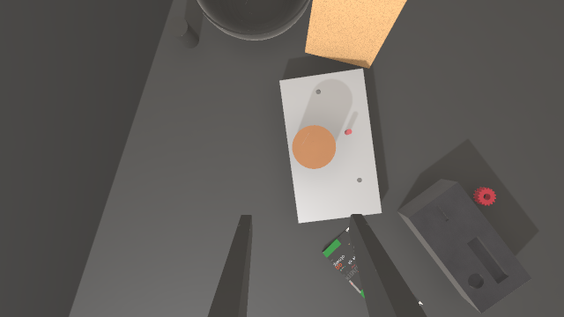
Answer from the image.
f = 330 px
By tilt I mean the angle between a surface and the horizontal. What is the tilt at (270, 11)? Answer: 0°.
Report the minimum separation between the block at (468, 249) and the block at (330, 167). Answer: 3 centimeters.
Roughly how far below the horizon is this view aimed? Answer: 87°.
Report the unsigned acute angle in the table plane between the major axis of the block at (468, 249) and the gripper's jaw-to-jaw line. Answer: 53°.
